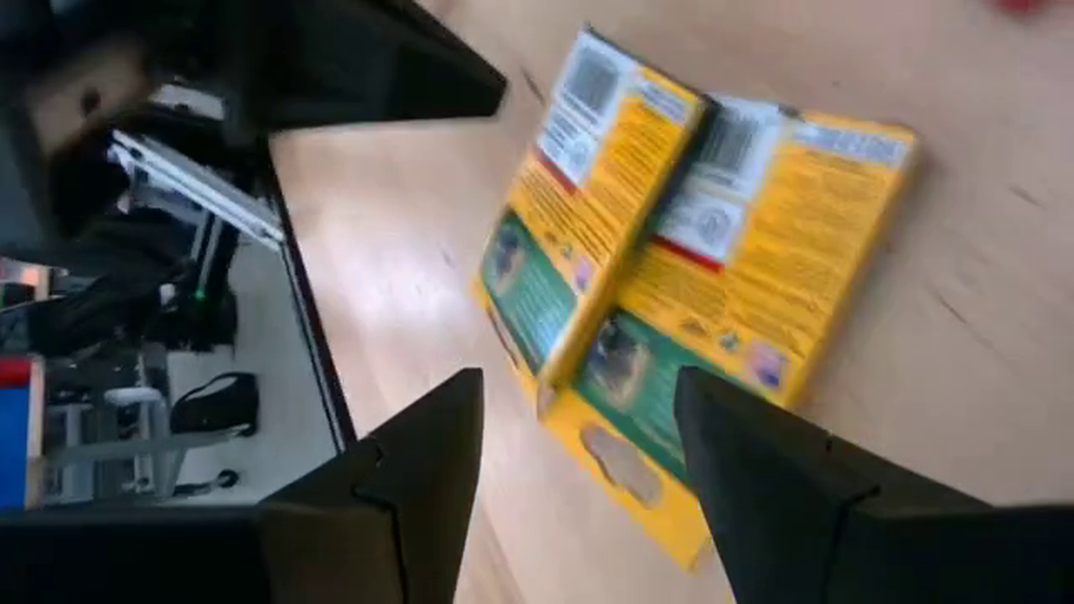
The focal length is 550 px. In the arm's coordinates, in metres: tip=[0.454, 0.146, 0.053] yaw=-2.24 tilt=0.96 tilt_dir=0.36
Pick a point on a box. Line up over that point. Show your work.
Box: at (732, 294)
Where the gripper would land: (747, 378)
Error right in the image ≈ 0.003 m
Error up in the image ≈ 0.022 m
Image right, in the arm's axes = (cos(yaw), sin(yaw)) = (cos(-2.24), sin(-2.24)) = (-0.620, -0.784)
Image up, in the arm's axes = (-sin(yaw), cos(yaw)) = (0.784, -0.620)
Move = error right × image right + error up × image up = 0.003 × (-0.620, -0.784) + 0.022 × (0.784, -0.620) = (0.015, -0.016) m
Target = tip + move = (0.454, 0.146) + (0.015, -0.016) = (0.469, 0.130) m
Length of the move = √(0.015² + (-0.016)²) = 0.022 m
Lined up to begin with (within 0.02 m)? 0.022 ≥ 0.02, so no
